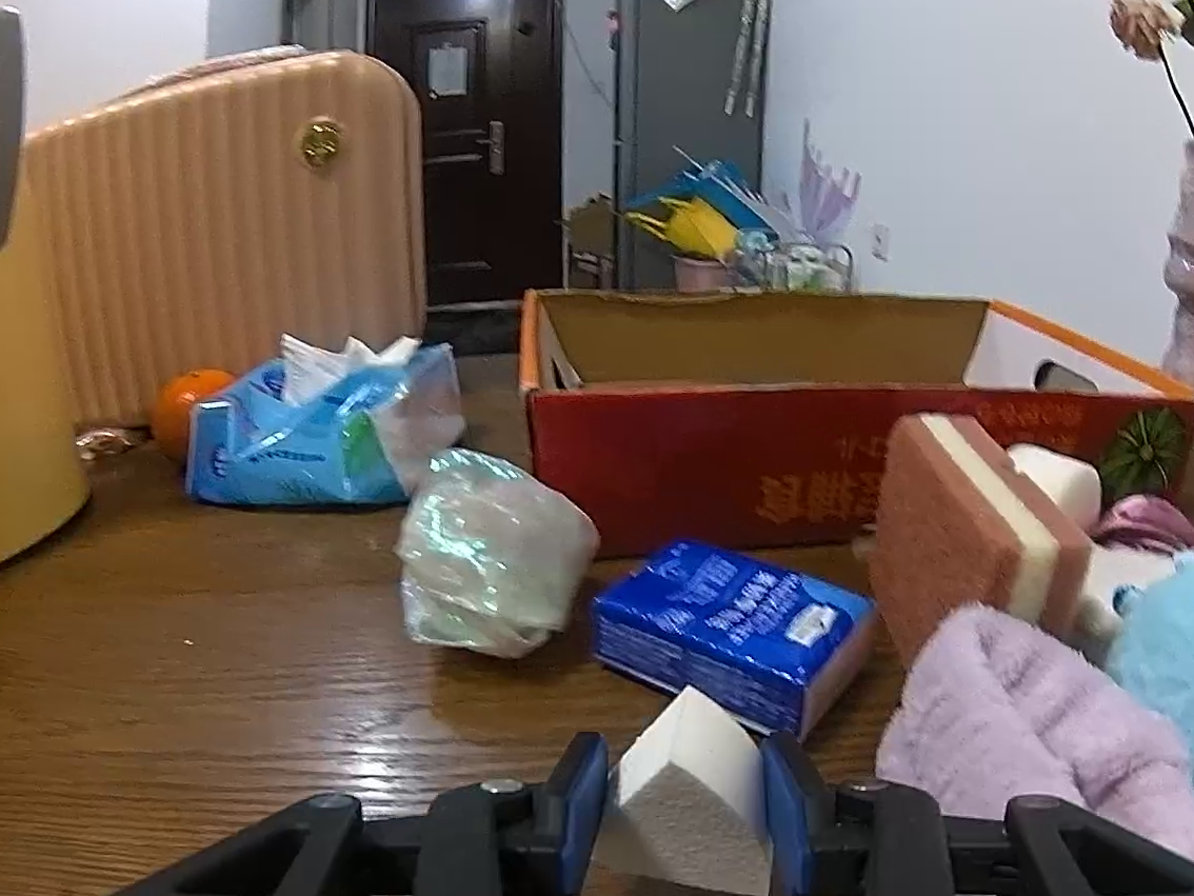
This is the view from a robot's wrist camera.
Query: Which of the blue wipes pack at (302, 436) or the wooden table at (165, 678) is the shorter distance from the camera?
Result: the wooden table
Query: Which of the lilac fuzzy cloth or the blue tissue pack at (729, 636) is the shorter distance from the camera?
Result: the lilac fuzzy cloth
Query: Which of the open red cardboard box or the white wedge sponge is the shorter distance from the camera?
Result: the white wedge sponge
Query: Jaw opening for the crumpled plastic bag?
Result: roughly 0.062 meters
Query: What's the depth to the crumpled plastic bag?
Result: roughly 0.237 meters
Query: How much distance lies between the crumpled plastic bag at (492, 562) and the lilac fuzzy cloth at (1029, 741), point to point?
Result: roughly 0.162 meters
